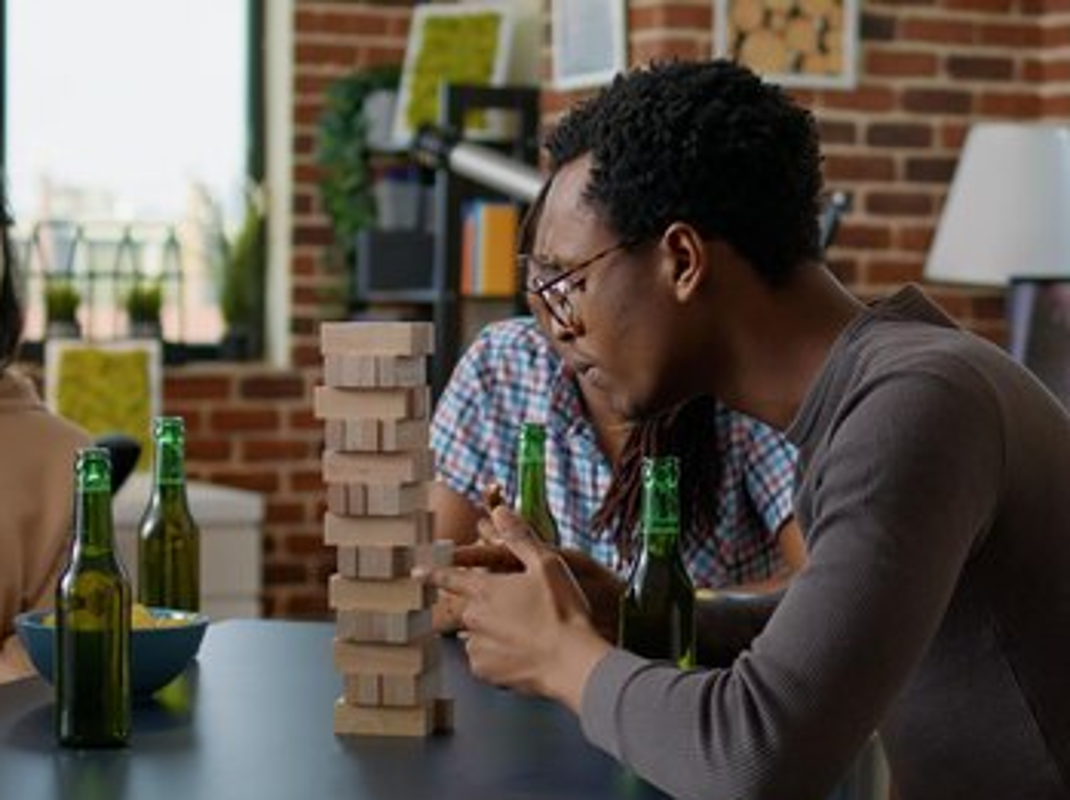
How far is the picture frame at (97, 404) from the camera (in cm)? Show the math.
Edge pixels: (145, 341), (145, 470)
Physical size ≈ 29.8 cm
Apparent size = 470 - 341 = 129 px
Focal length ≈ 2660 px
Depth = focal length * physical size / apparent size = 2660 * 29.8 / 129 = 614.5 cm
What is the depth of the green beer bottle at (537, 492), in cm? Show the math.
Edge pixels: (528, 422), (541, 540)
Physical size ≈ 11.4 cm
Apparent size = sqrt((541 - 528)^2 + (540 - 422)^2) = 119 px
Depth = focal length * physical size / apparent size = 2660 * 11.4 / 119 = 254.8 cm
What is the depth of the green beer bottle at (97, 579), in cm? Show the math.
Edge pixels: (93, 447), (91, 749)
Physical size ≈ 24.1 cm
Apparent size = sqrt((93 - 91)^2 + (749 - 447)^2) = 302 px
Depth = focal length * physical size / apparent size = 2660 * 24.1 / 302 = 212.3 cm
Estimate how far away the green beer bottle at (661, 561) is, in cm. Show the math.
Edge pixels: (658, 455), (658, 661)
Physical size ≈ 17.0 cm
Apparent size = 661 - 455 = 206 px
Depth = focal length * physical size / apparent size = 2660 * 17.0 / 206 = 219.5 cm
